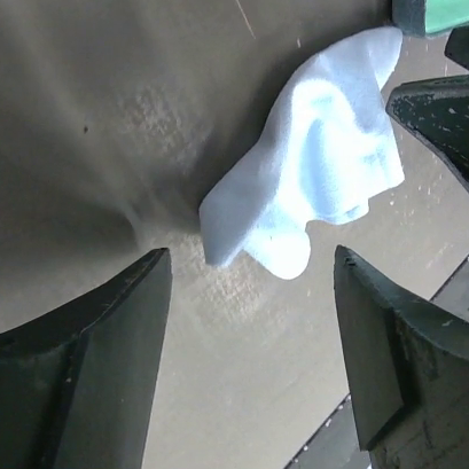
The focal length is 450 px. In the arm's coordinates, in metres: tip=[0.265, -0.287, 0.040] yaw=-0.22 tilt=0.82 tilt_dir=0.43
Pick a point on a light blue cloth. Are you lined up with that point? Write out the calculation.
Light blue cloth: at (325, 155)
Spot straight below the gripper: (238, 252)
Error right in the image ≈ 0.043 m
Error up in the image ≈ 0.026 m
Image right, in the arm's axes = (cos(yaw), sin(yaw)) = (cos(-0.22), sin(-0.22)) = (0.976, -0.218)
Image up, in the arm's axes = (-sin(yaw), cos(yaw)) = (0.218, 0.976)
Move = error right * image right + error up * image up = 0.043 * (0.976, -0.218) + 0.026 * (0.218, 0.976) = (0.048, 0.016) m
New position = tip + move = (0.265, -0.287) + (0.048, 0.016) = (0.313, -0.271) m
Length of the move = sqrt(0.048^2 + 0.016^2) = 0.051 m
Lined up (within 0.02 m)? 0.051 >= 0.02, so no
